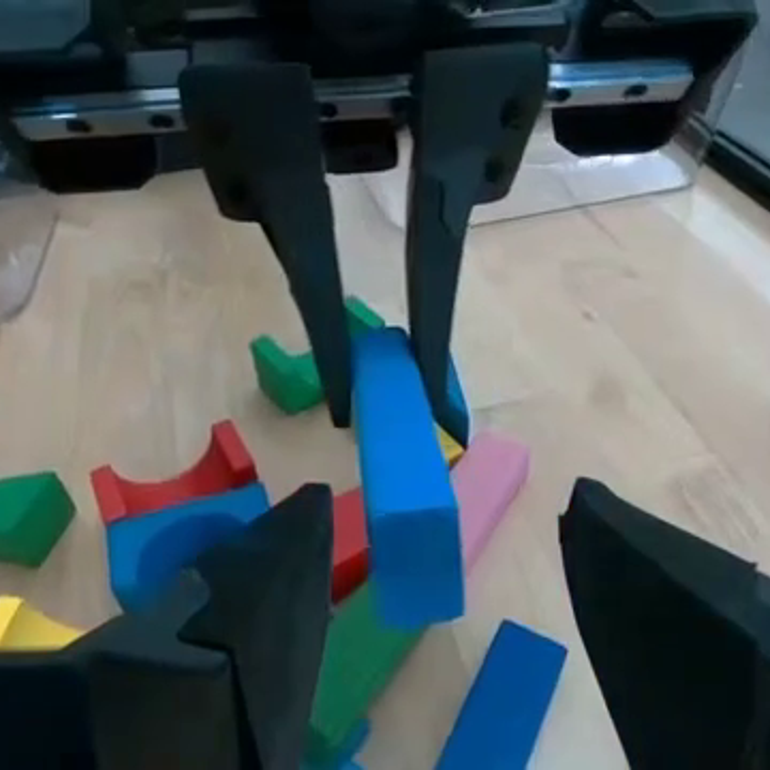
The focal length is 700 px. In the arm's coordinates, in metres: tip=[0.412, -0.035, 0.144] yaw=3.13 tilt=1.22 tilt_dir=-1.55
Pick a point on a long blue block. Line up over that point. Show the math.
Long blue block: at (497, 728)
Where the gripper would land: (457, 505)
Offset right in the image: about 0.011 m
Offset up in the image: about 0.023 m, after correcting for the viewing angle (in raw pixels, the point is below the landing spot)
Image right, in the arm's axes = (cos(yaw), sin(yaw)) = (cos(3.13), sin(3.13)) = (-1.000, 0.012)
Image up, in the arm's axes = (-sin(yaw), cos(yaw)) = (-0.012, -1.000)
Move = offset right * image right + offset up * image up = 0.011 * (-1.000, 0.012) + 0.023 * (-0.012, -1.000) = (-0.011, -0.023) m
New position = tip + move = (0.412, -0.035) + (-0.011, -0.023) = (0.401, -0.058) m
Length of the move = sqrt((-0.011)^2 + (-0.023)^2) = 0.025 m
Already lined up (within 0.02 m)? 0.025 >= 0.02, so no
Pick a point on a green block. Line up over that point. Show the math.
Green block: at (3, 516)
Where the gripper would land: (457, 505)
Offset right in the image: about -0.172 m
Offset up in the image: about 0.099 m
Image right, in the arm's axes = (cos(yaw), sin(yaw)) = (cos(3.13), sin(3.13)) = (-1.000, 0.012)
Image up, in the arm's axes = (-sin(yaw), cos(yaw)) = (-0.012, -1.000)
Move = offset right * image right + offset up * image up = -0.172 * (-1.000, 0.012) + 0.099 * (-0.012, -1.000) = (0.171, -0.101) m
New position = tip + move = (0.412, -0.035) + (0.171, -0.101) = (0.583, -0.136) m
Length of the move = sqrt(0.171^2 + (-0.101)^2) = 0.199 m
Already lined up (within 0.02 m)? 0.199 >= 0.02, so no
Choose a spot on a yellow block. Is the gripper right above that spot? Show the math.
Yellow block: at (16, 627)
Where the gripper would land: (457, 505)
Offset right in the image: about -0.147 m
Offset up in the image: about 0.050 m, after correcting for the viewing angle (in raw pixels, the point is below the landing spot)
Image right, in the arm's axes = (cos(yaw), sin(yaw)) = (cos(3.13), sin(3.13)) = (-1.000, 0.012)
Image up, in the arm's axes = (-sin(yaw), cos(yaw)) = (-0.012, -1.000)
Move = offset right * image right + offset up * image up = -0.147 * (-1.000, 0.012) + 0.050 * (-0.012, -1.000) = (0.146, -0.052) m
New position = tip + move = (0.412, -0.035) + (0.146, -0.052) = (0.558, -0.087) m
Length of the move = sqrt(0.146^2 + (-0.052)^2) = 0.155 m
Lined up (within 0.02 m)? 0.155 >= 0.02, so no
